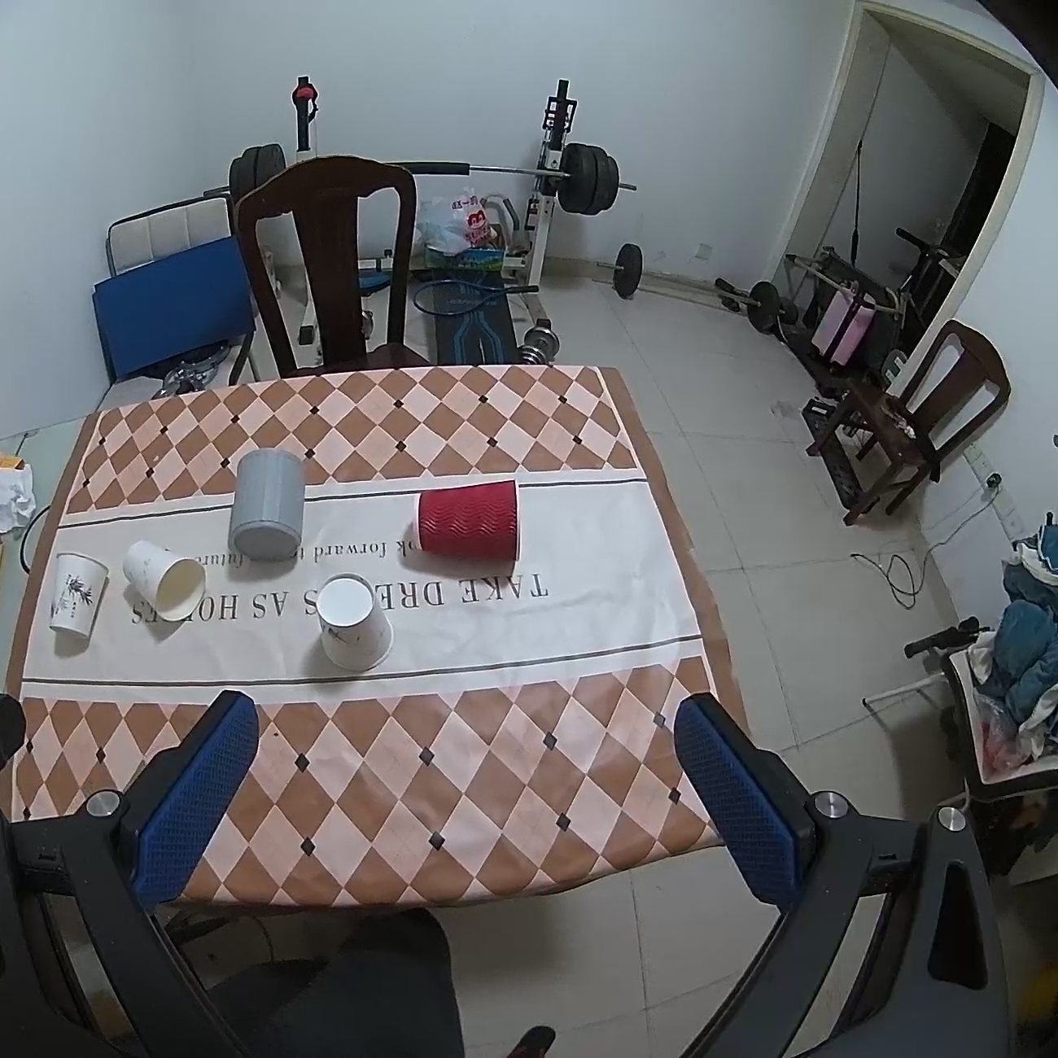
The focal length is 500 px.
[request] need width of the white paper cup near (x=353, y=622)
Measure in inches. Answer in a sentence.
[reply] To fit around the white paper cup near (x=353, y=622), the fingers should spread 2.4 inches.
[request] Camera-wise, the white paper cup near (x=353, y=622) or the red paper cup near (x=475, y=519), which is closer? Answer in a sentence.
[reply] When the white paper cup near (x=353, y=622) and the red paper cup near (x=475, y=519) are compared by distance to the camera, the closer is the white paper cup.
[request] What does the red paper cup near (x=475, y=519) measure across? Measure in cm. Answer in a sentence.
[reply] Side to side, the width of the red paper cup near (x=475, y=519) is about 10.4 centimeters.
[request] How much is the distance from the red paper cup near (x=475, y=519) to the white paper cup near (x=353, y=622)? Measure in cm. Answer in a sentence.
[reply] In the real scene, the red paper cup near (x=475, y=519) and the white paper cup near (x=353, y=622) are separated by 16.6 centimeters, point to point.
